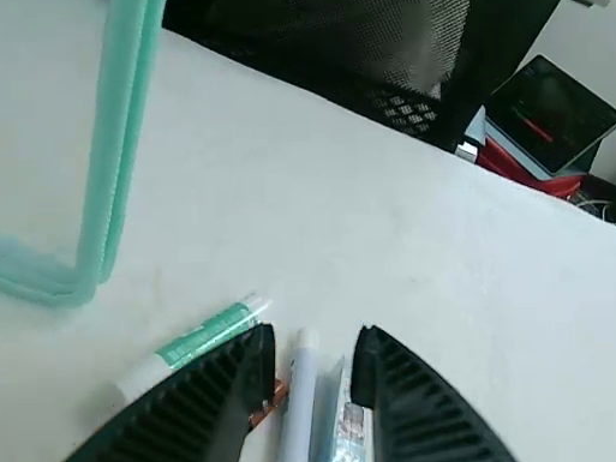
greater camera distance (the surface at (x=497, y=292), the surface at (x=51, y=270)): surface at (x=497, y=292)
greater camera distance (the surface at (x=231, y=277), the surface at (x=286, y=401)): surface at (x=231, y=277)
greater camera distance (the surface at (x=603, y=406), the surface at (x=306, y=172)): surface at (x=306, y=172)
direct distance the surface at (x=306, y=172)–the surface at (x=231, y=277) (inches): 4.7
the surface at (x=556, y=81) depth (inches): 52.5
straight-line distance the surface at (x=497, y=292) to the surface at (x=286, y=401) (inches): 7.0
